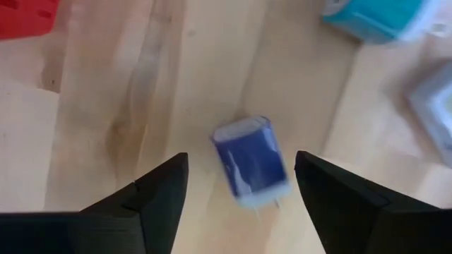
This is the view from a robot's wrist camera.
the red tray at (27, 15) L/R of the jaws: left
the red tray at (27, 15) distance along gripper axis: 11 mm
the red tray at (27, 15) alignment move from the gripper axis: left by 94 mm; up by 65 mm
